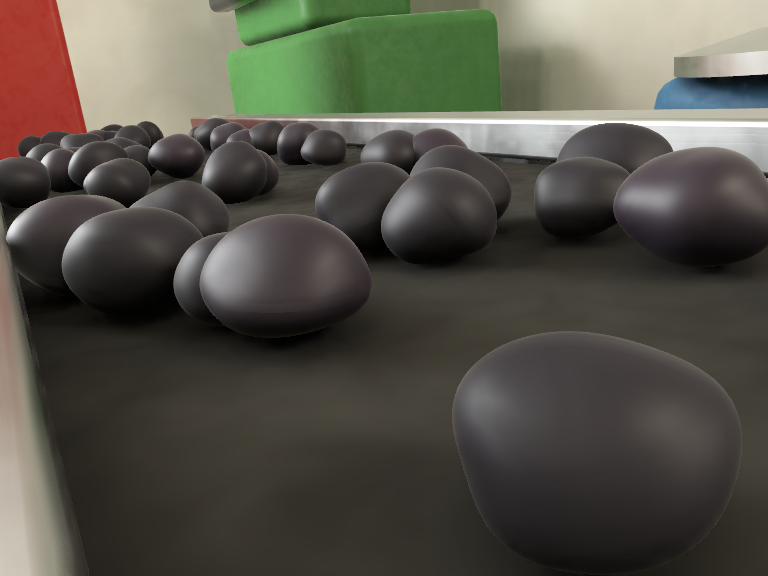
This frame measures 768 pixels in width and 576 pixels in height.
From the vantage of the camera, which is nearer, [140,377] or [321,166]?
[140,377]

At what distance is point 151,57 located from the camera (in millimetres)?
3461

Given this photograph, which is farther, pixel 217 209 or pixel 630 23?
pixel 630 23

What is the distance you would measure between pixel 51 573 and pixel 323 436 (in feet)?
0.316

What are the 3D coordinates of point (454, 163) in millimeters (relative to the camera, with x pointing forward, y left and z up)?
(341, -35, 61)

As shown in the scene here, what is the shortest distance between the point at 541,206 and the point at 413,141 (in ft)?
0.736

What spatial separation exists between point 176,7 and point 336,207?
11.746 feet

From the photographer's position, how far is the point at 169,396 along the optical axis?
20.5 cm

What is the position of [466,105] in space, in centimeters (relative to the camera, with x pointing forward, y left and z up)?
(242.2, -28.9, 63.9)

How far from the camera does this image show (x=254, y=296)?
212 mm

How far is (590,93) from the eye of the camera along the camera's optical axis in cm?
255.0

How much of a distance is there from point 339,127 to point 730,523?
0.794m

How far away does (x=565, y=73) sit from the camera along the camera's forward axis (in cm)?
263.3

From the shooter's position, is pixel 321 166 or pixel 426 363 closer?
pixel 426 363

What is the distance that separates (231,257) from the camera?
22.2 cm

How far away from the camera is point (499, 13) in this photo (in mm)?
2871

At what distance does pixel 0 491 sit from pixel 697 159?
0.773 ft

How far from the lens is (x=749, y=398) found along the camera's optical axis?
167 millimetres

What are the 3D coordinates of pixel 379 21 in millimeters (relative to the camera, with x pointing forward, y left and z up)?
(2208, 14, 850)

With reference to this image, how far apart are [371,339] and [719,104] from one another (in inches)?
58.76

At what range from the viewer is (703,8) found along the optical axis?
2.088 metres

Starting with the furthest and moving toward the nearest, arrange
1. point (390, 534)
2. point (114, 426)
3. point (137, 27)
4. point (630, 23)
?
point (137, 27)
point (630, 23)
point (114, 426)
point (390, 534)

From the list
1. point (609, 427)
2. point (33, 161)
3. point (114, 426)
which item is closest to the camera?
point (609, 427)
